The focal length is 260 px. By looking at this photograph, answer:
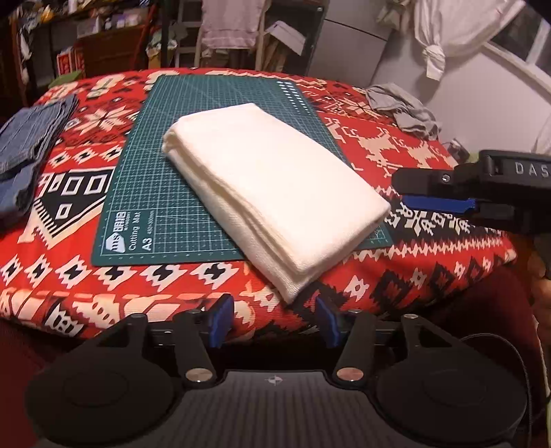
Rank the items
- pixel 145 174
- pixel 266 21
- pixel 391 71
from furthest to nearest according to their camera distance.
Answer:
1. pixel 391 71
2. pixel 266 21
3. pixel 145 174

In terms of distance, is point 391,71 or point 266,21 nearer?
point 266,21

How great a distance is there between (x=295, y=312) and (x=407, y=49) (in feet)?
6.205

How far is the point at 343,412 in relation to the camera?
0.044 metres

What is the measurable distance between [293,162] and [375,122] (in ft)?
1.083

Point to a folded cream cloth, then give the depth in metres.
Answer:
[272, 200], 0.202 metres

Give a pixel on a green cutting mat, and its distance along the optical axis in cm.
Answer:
(154, 192), 24.0 cm

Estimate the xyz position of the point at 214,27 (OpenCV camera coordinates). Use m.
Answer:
(-0.290, -1.012, 0.877)

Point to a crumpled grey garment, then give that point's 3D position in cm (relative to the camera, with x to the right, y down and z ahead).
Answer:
(403, 110), at (29.5, -30.0, 48.3)

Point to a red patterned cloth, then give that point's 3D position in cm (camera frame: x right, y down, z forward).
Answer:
(413, 275), at (14.8, 3.8, 24.5)

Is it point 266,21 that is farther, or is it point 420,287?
point 266,21

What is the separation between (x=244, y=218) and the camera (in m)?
0.201

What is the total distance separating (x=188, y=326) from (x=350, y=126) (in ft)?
1.442

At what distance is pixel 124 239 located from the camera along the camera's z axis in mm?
202

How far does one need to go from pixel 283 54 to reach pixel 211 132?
1.653 m

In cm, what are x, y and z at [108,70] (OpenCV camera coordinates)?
(-114.2, -116.7, 118.1)

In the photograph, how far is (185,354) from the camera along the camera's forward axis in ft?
0.225

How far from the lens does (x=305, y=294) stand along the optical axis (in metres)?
0.211

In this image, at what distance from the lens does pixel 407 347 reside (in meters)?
0.065

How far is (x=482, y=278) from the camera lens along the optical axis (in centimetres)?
28.5

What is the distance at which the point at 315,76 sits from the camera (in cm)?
148.5
